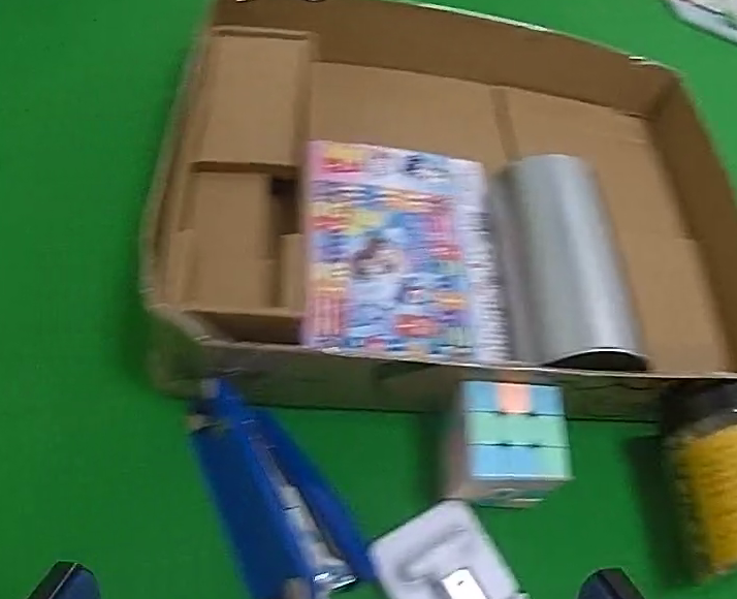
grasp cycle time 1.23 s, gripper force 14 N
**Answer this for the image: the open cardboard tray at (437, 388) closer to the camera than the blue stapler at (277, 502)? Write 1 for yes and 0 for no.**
0

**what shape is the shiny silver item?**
a cylinder

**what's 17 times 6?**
102

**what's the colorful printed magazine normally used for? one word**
Reading

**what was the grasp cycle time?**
1.23 s

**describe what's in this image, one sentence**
An open cardboard box holding a colorful magazine and a silver cylinder sits on a green surface, with a puzzle cube, a blue tool-like item, a white object and a yellow jar in front of it.

